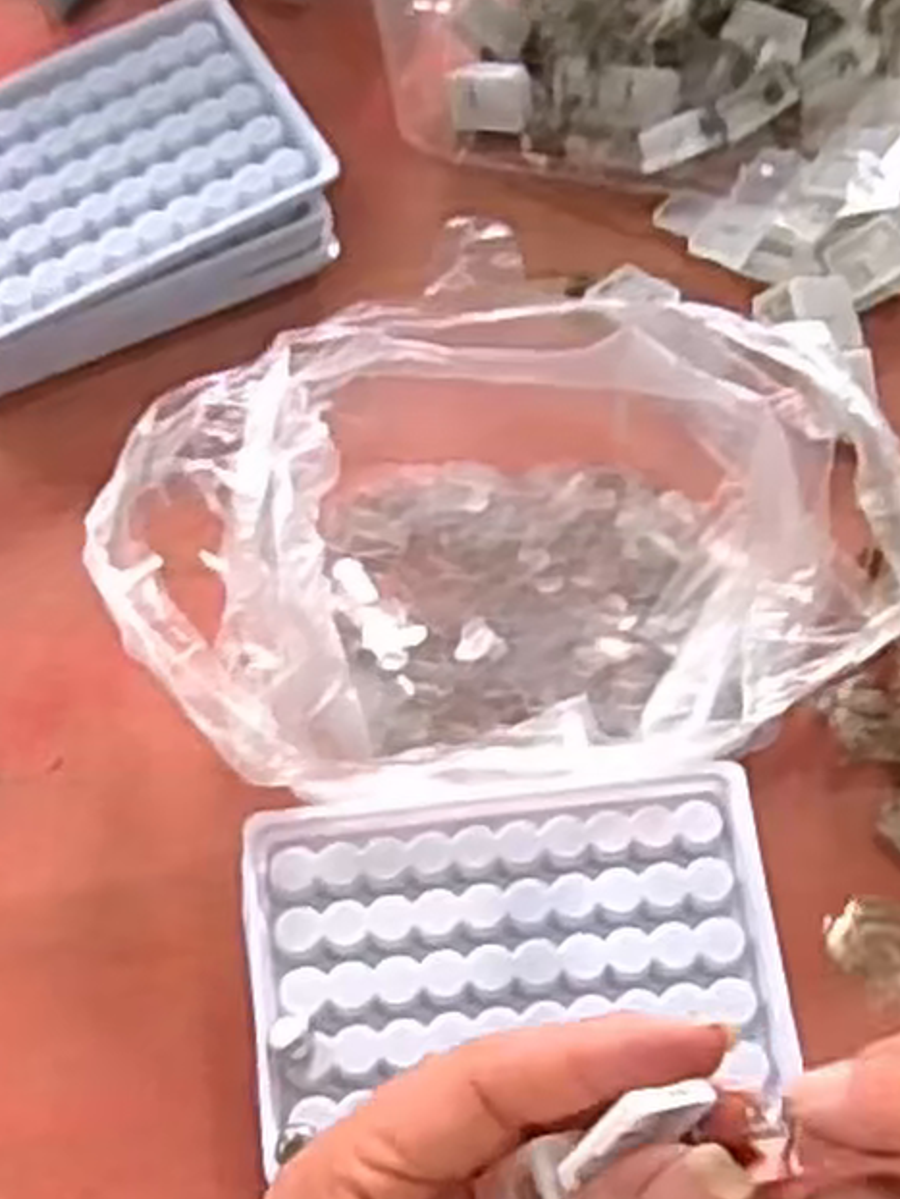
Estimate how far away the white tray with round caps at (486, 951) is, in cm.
39.1
